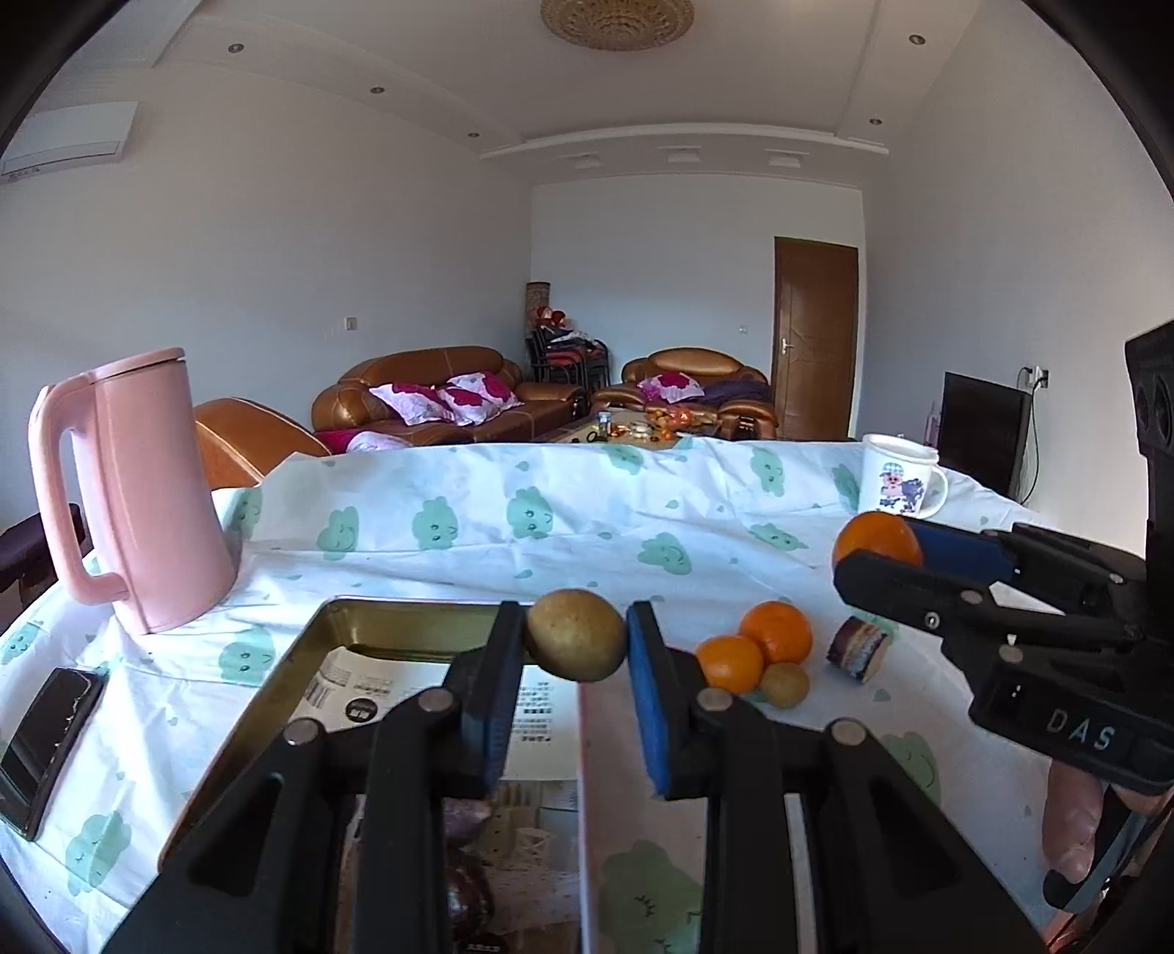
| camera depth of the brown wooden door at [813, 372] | 381 centimeters |
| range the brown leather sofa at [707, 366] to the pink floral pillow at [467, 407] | 223 centimeters |
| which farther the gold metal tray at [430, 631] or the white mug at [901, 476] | The white mug |
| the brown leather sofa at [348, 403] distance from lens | 229 centimeters |
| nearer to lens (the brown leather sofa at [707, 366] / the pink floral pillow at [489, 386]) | The pink floral pillow |
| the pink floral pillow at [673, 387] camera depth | 352 centimeters |
